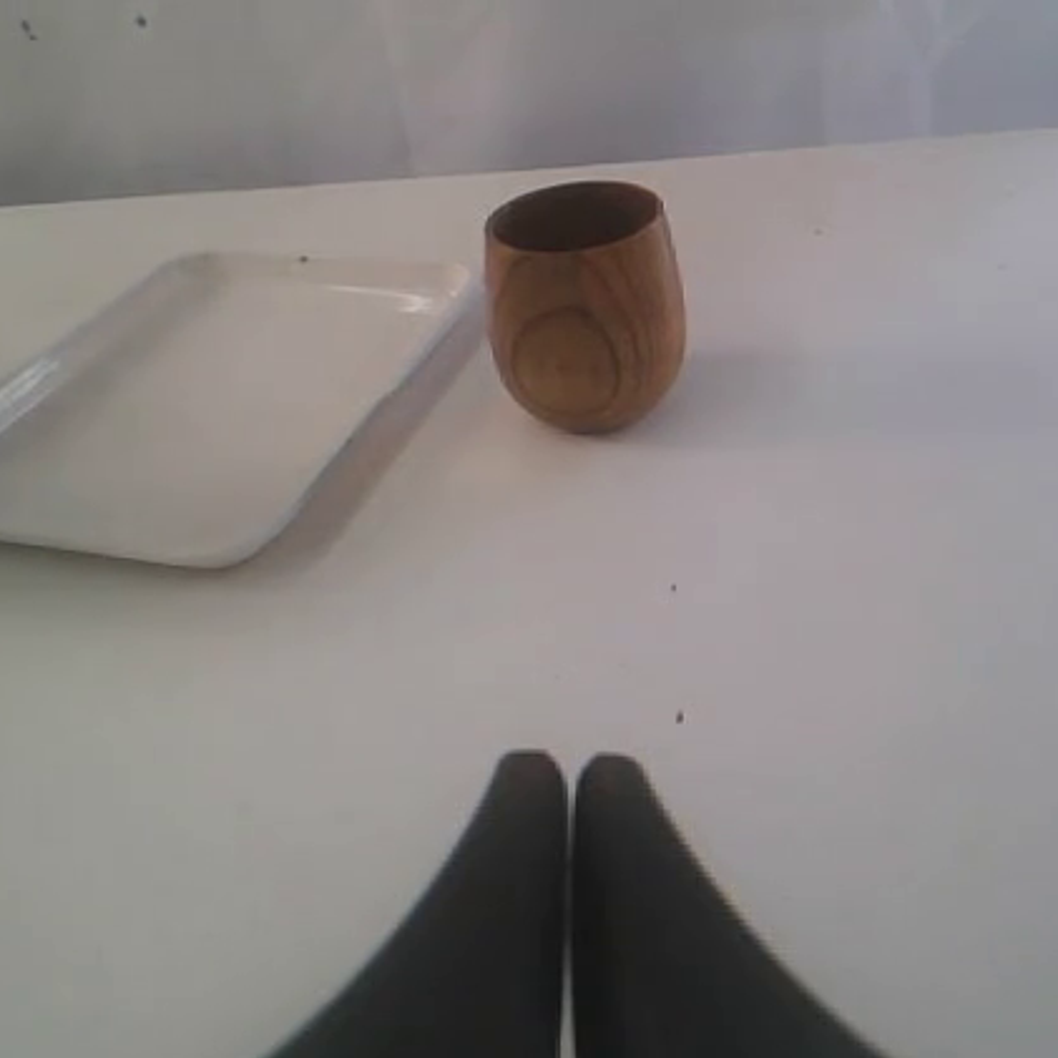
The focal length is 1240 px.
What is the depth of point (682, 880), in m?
0.091
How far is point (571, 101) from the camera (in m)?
0.754
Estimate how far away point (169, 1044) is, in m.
0.287
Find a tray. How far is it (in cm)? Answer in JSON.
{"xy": [192, 403], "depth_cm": 54.6}
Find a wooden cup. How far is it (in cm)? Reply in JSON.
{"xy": [584, 307], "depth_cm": 44.3}
